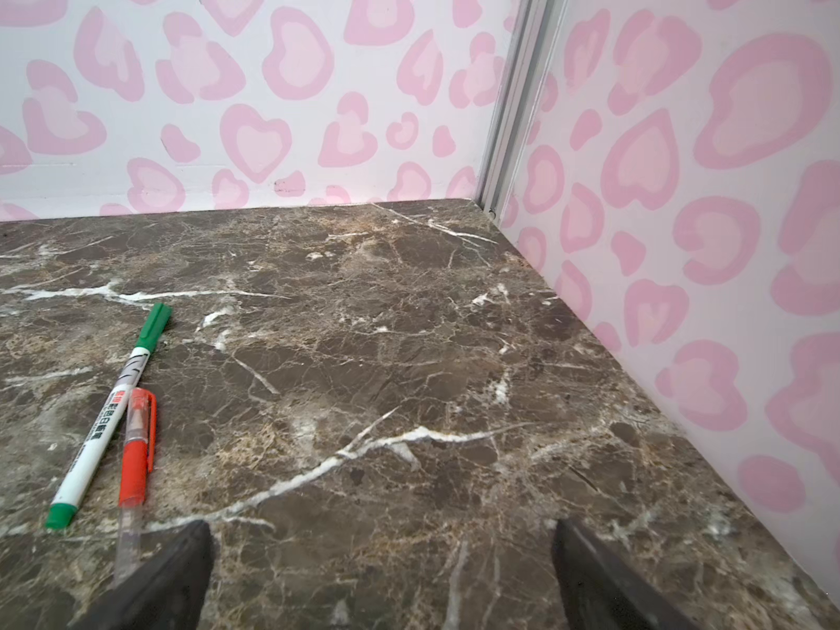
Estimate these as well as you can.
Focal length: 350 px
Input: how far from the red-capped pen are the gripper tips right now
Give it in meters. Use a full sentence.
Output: The Euclidean distance from the gripper fingertips to the red-capped pen is 0.171 metres.
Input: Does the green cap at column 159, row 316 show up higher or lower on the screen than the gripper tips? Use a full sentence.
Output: In the picture, the green cap at column 159, row 316 appears higher than the gripper tips.
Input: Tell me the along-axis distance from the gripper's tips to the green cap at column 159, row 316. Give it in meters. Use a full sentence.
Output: In the pointing direction, the distance still to close between the jaws and the green cap at column 159, row 316 is 0.168 metres.
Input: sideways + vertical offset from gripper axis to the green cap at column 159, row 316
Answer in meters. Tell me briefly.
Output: Shift 0.157 metres left and 0.028 metres down.
